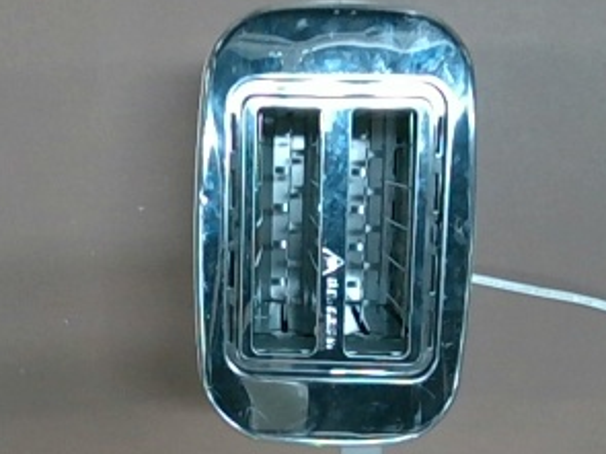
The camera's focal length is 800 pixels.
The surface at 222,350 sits 44.9cm from the camera.
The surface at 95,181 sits 61.4cm from the camera.
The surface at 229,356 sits 44.9cm from the camera.
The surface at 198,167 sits 44.3cm from the camera.
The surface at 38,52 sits 60.3cm from the camera.
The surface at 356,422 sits 45.2cm from the camera.
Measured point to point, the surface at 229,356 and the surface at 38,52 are 30.6cm apart.
